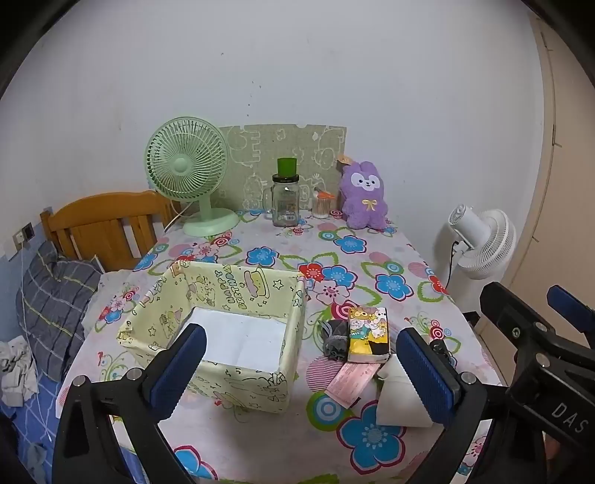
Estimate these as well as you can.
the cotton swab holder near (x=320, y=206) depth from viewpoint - 67.5 cm
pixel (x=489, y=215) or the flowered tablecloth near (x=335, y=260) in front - the flowered tablecloth near (x=335, y=260)
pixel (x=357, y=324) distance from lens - 26.9 cm
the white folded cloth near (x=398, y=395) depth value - 20.9 cm
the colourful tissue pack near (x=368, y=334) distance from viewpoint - 25.8 cm
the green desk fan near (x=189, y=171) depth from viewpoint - 45.2 cm
